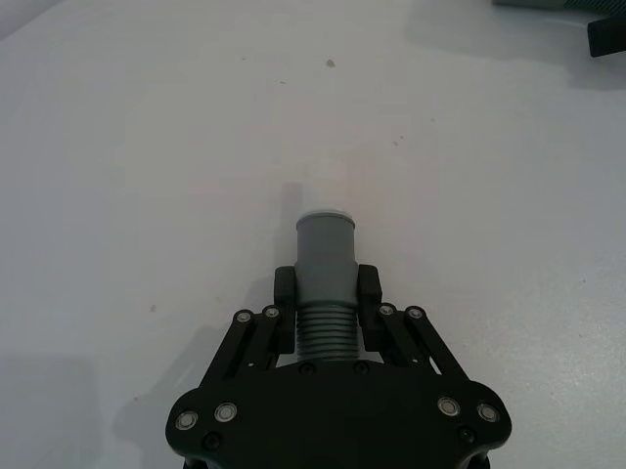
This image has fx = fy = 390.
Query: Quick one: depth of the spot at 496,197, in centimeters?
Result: It's 20.7 centimeters away.
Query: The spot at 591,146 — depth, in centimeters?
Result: 23.1 centimeters from the camera.
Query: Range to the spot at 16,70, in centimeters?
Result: Roughly 22.8 centimeters.
